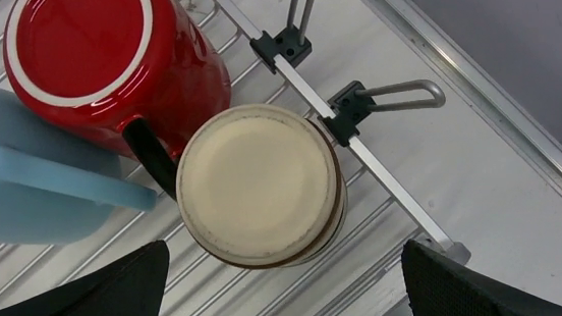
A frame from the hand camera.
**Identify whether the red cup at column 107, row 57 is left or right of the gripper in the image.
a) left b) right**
a

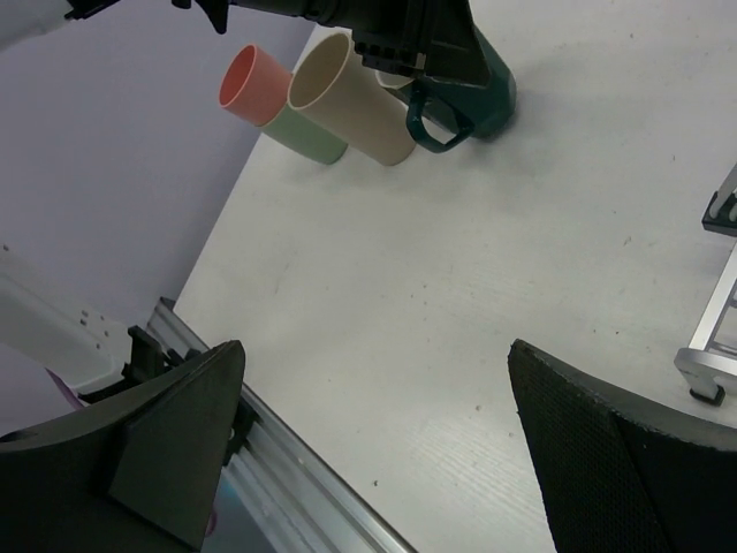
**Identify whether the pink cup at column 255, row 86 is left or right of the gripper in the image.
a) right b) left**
b

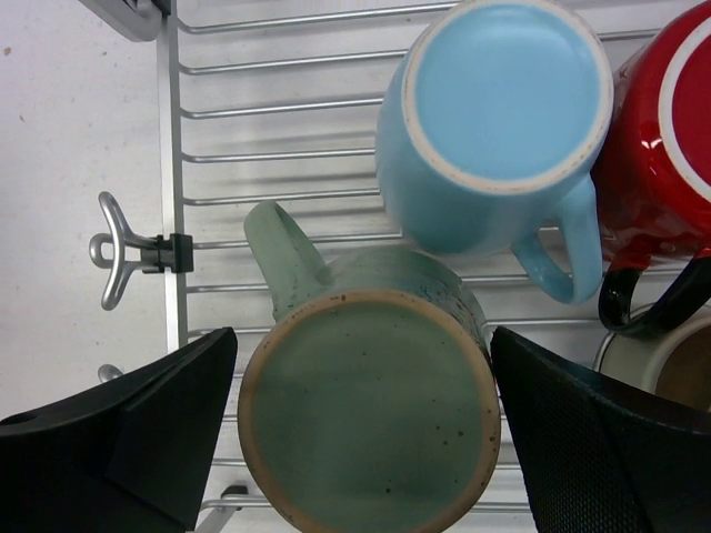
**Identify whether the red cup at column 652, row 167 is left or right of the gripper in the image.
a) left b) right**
b

